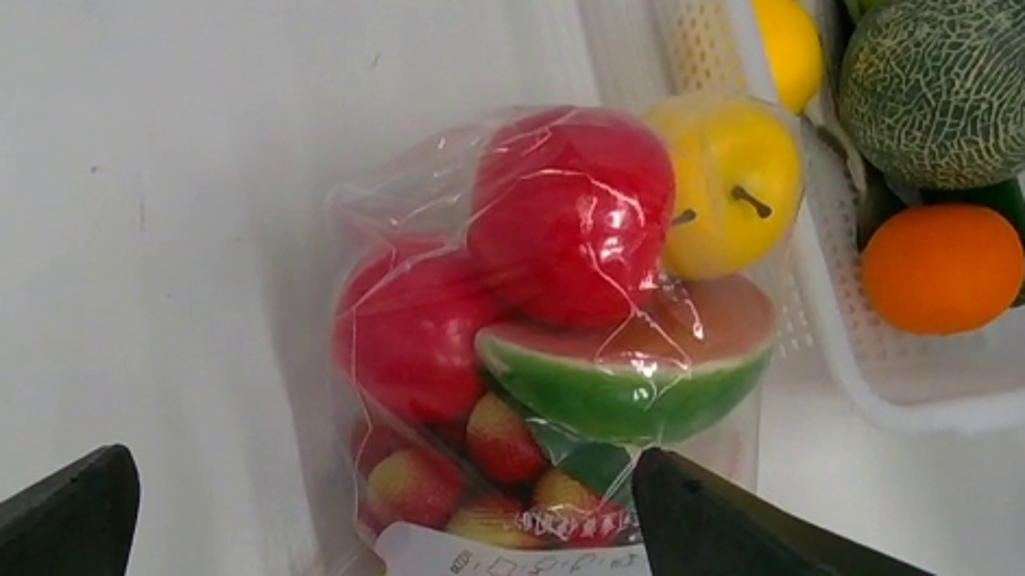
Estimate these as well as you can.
the watermelon slice at (653, 380) to the food at (576, 184) straight line (centimeters) = 8
the food at (576, 184) grip opening (centimeters) = 7
the watermelon slice distance from lens (centimeters) = 31
depth of the food at (576, 184) (centimeters) = 29
